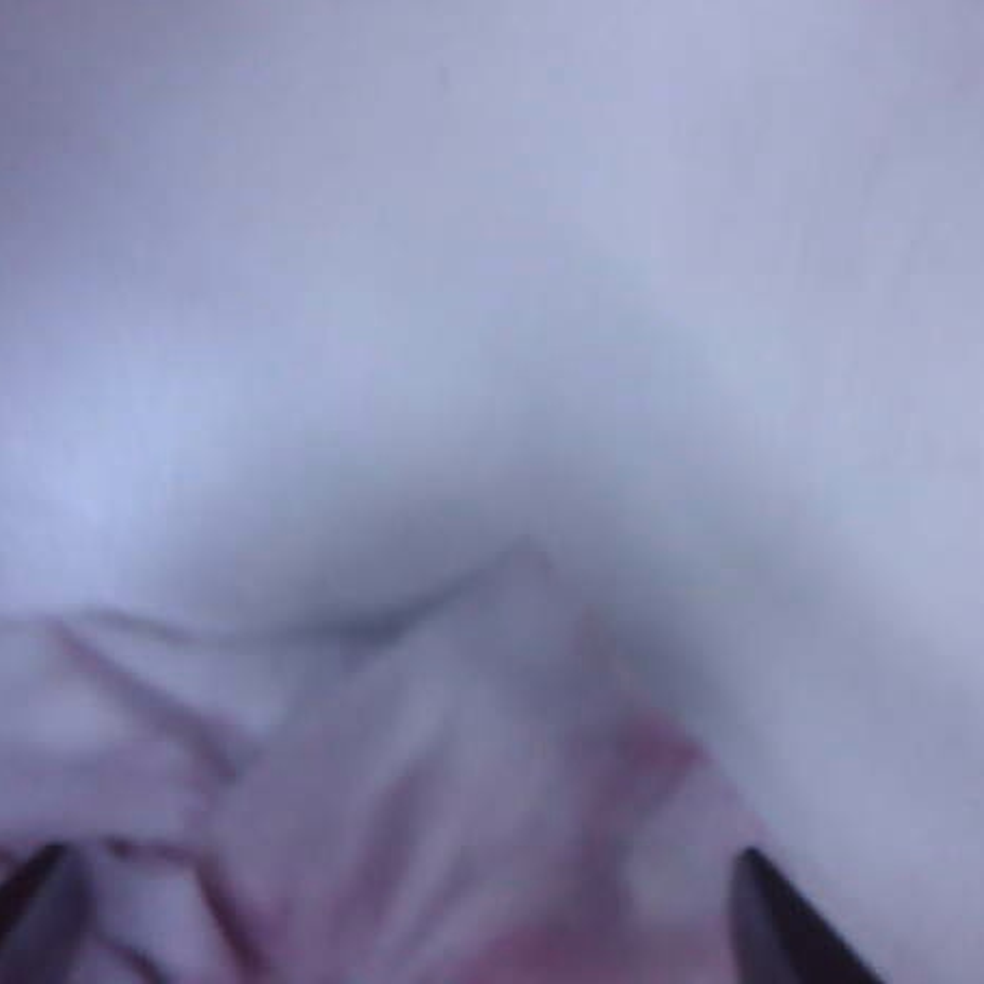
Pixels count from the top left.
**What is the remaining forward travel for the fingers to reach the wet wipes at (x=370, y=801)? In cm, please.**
approx. 1.6 cm

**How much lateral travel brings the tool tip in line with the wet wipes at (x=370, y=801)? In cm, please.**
left by 0.5 cm

